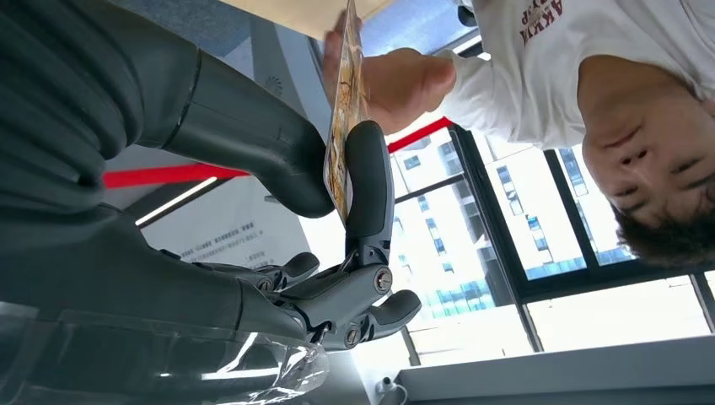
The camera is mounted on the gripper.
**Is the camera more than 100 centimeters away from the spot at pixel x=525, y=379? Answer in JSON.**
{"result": true}

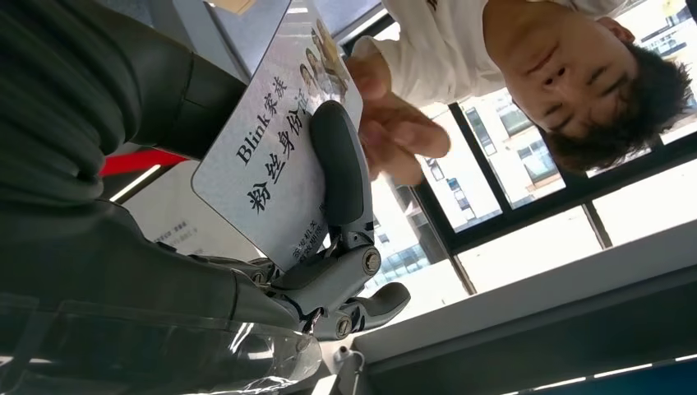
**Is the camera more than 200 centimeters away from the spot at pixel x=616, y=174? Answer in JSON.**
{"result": true}

